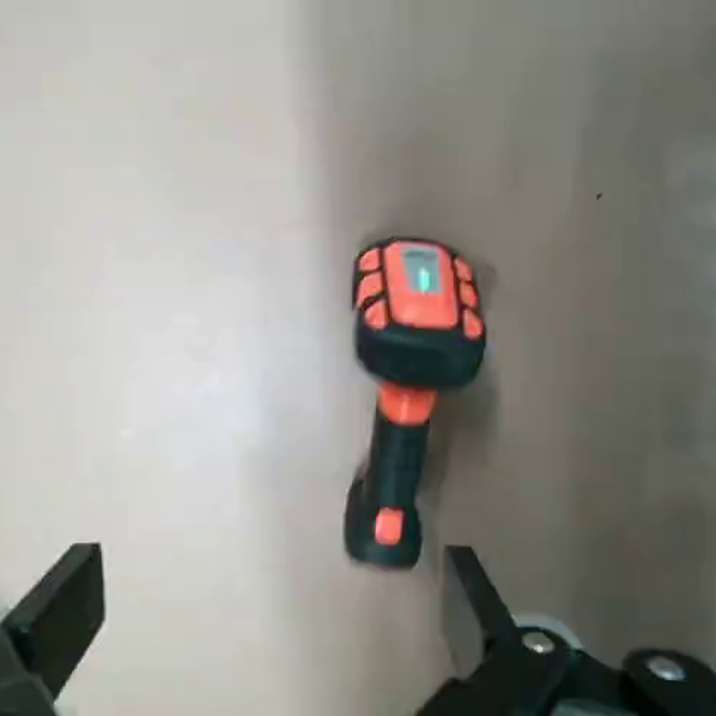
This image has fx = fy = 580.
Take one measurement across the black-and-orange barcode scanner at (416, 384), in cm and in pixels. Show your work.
Physical size ≈ 19.6 cm
Edge pixels: (410, 566), (421, 239)
Apparent size = √((421 − 410)² + (566 − 239)²) = 327 px
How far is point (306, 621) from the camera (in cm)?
45.7
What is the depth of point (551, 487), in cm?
41.2
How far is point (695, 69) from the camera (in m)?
0.328
